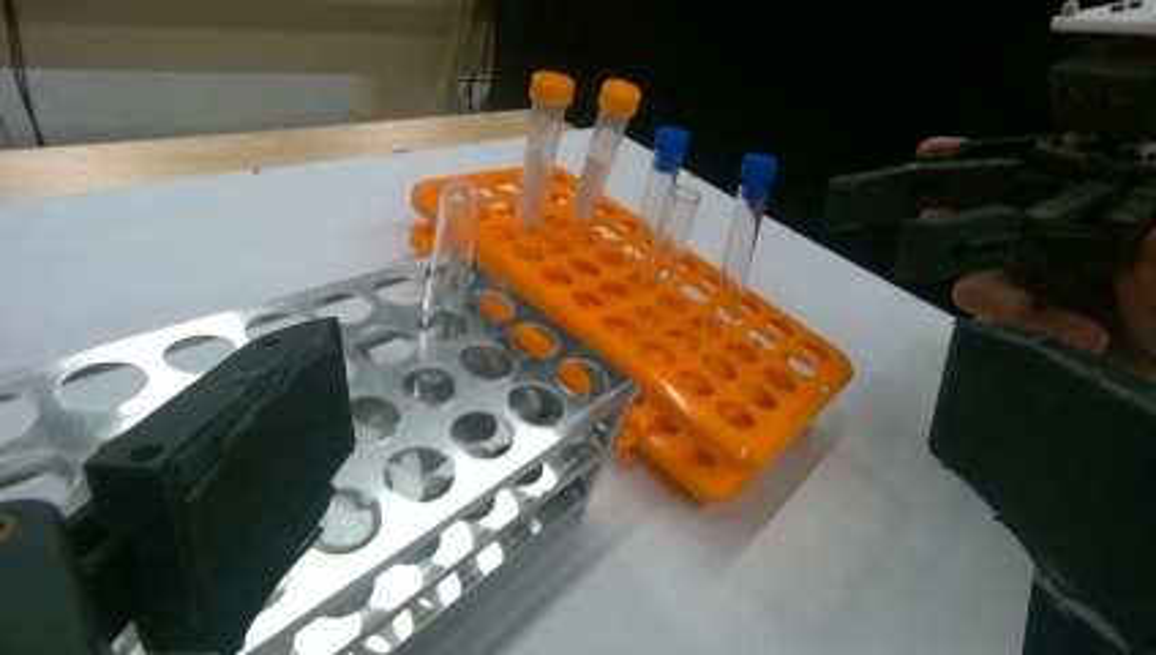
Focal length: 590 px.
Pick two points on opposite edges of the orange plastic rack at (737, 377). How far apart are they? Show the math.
Actual size ≈ 24.0 cm
Edges: (412, 189), (792, 440)
Size in pixels = sqrt((792 - 412)^2 + (440 - 189)^2) = 455 px
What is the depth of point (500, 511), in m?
0.190
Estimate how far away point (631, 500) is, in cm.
26.5
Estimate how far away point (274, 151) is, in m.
0.474
